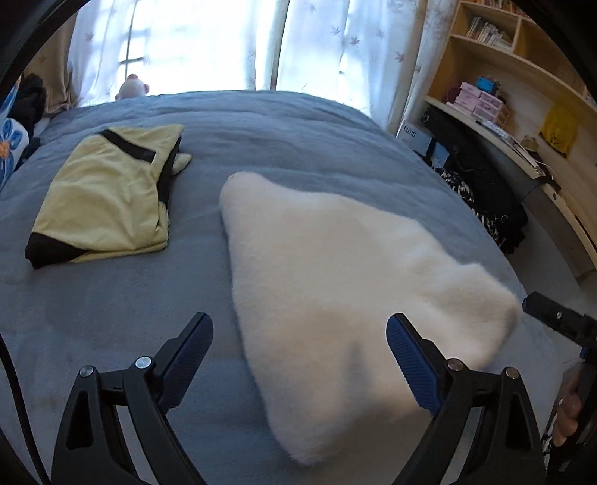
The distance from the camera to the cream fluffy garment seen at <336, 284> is 20.7 cm.
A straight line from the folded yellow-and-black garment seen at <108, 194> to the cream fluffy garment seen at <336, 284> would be 35.6 cm long.
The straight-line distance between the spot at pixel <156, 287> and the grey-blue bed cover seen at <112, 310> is 6.5 cm.
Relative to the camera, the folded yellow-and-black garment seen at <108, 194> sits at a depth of 26.2 cm.
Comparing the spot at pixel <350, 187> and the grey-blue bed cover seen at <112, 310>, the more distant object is the spot at pixel <350, 187>.
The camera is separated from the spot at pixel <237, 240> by 24.2 cm.
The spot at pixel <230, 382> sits 19.1 cm from the camera.
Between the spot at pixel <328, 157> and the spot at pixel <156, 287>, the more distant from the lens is the spot at pixel <328, 157>.
